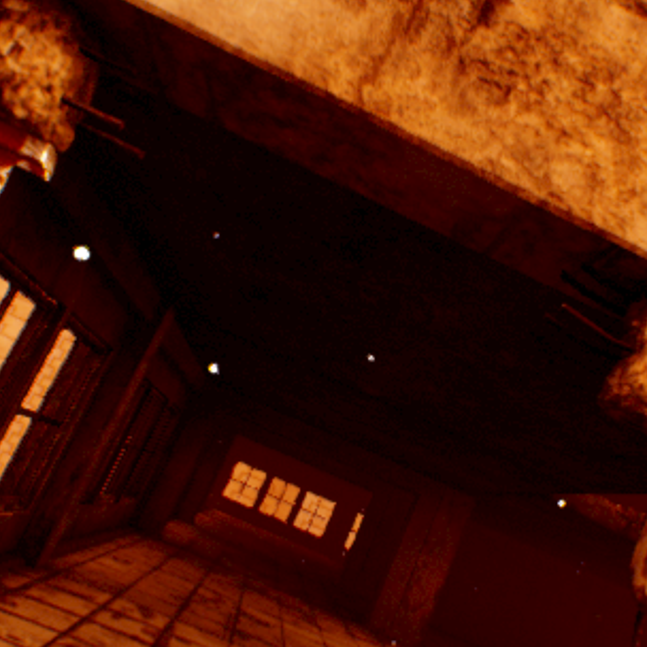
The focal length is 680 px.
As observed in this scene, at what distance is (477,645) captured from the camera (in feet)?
48.9

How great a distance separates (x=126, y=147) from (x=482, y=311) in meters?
2.00

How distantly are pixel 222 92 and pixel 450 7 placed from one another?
0.68m

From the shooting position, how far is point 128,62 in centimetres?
217

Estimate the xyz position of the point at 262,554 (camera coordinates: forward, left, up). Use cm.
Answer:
(1546, 135, -535)

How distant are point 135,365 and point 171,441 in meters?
5.02

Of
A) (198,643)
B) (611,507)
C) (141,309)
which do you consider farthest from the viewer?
(611,507)

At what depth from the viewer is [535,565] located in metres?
16.0

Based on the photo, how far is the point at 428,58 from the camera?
1.90m

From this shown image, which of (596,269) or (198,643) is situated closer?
(596,269)

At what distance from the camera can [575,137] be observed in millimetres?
1883

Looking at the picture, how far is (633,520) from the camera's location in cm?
821

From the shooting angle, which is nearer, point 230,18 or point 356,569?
point 230,18

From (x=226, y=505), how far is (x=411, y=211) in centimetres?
2467

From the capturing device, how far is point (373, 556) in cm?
1582

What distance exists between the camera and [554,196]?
1.83m

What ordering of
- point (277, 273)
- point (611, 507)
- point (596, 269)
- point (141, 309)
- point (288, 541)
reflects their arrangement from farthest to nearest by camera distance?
point (288, 541) > point (611, 507) > point (141, 309) > point (277, 273) > point (596, 269)

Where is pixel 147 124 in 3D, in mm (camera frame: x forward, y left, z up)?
(3205, 755, 861)

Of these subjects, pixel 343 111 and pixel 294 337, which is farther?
pixel 294 337

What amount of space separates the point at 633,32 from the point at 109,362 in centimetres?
534

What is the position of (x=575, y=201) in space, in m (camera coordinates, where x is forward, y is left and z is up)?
(1.84, -0.69, 0.33)

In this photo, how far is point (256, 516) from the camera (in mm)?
25442

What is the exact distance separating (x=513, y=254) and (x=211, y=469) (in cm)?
1474
